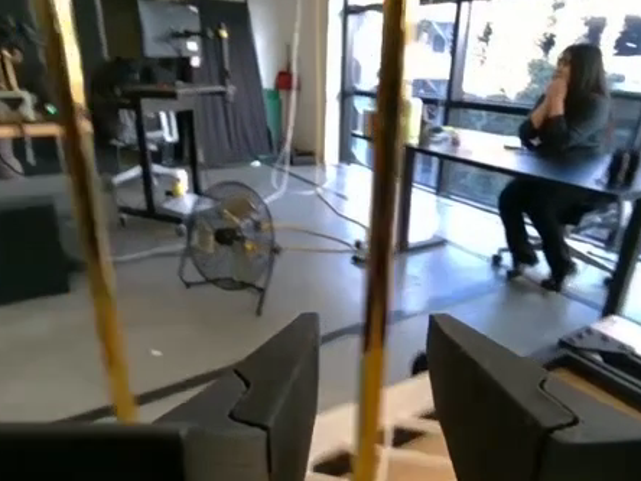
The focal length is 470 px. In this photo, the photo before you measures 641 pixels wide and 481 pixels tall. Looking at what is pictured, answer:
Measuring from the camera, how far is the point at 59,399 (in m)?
1.70

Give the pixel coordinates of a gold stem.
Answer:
(377, 217)

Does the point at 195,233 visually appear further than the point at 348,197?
No

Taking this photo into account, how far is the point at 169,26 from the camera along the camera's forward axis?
9.620 feet

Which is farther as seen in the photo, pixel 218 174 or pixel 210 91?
pixel 218 174

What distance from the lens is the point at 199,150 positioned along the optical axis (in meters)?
3.54

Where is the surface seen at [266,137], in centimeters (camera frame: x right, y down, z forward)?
(-58.2, -110.0, 506.7)

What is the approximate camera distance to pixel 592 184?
165.3cm

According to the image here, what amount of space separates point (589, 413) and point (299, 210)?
3.78 meters

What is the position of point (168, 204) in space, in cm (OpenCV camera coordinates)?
(-110.4, -26.0, 341.2)

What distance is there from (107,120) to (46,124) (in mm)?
1365

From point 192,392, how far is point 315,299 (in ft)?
2.87

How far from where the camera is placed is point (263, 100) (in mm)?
4907

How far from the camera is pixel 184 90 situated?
2964mm

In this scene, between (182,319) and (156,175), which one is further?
(156,175)

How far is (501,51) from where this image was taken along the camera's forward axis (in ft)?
11.80

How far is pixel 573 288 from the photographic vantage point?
2.63 m

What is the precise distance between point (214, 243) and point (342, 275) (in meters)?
0.79
